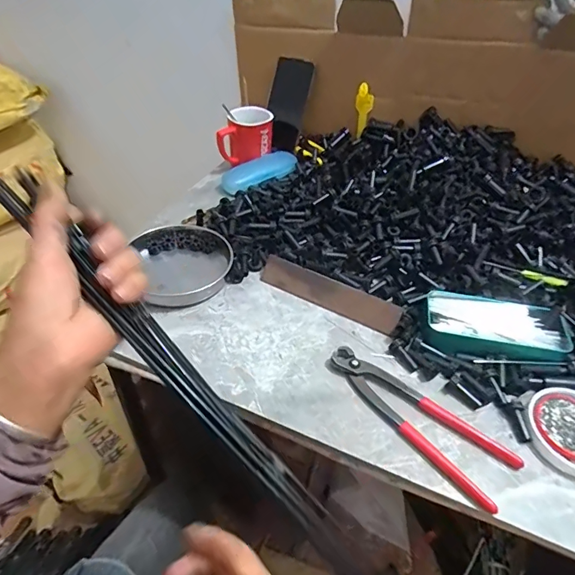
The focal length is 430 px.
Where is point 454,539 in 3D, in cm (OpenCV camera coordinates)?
(41.6, 62.7, 106.4)

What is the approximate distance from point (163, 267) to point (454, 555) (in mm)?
999

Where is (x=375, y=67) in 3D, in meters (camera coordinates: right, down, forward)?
(0.161, -0.402, 0.784)

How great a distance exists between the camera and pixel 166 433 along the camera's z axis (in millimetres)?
919

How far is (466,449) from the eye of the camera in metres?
0.409

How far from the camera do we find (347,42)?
77.5 centimetres

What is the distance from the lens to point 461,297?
1.695 feet

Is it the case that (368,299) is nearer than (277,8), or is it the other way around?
(368,299)

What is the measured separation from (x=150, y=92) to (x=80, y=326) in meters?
1.316

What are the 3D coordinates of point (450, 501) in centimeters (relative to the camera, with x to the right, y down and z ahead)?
(14.4, 18.9, 37.8)

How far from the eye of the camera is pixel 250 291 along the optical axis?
0.554 metres

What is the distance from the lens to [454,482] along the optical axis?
1.271 ft

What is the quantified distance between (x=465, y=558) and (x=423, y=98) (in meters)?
1.045

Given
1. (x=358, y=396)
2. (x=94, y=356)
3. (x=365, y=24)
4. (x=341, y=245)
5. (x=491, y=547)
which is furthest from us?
(x=491, y=547)

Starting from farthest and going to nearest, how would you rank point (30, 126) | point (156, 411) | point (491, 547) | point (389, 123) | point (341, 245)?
point (30, 126) → point (491, 547) → point (156, 411) → point (389, 123) → point (341, 245)

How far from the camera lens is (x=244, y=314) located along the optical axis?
1.725ft

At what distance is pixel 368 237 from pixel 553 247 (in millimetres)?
262

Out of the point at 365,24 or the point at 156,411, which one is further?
the point at 156,411

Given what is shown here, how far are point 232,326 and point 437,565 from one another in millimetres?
929

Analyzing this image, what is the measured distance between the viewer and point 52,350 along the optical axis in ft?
0.888

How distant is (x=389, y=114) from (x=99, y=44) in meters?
0.897

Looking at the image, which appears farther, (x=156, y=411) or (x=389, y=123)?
(x=156, y=411)

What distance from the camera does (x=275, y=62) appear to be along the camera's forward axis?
2.722 ft
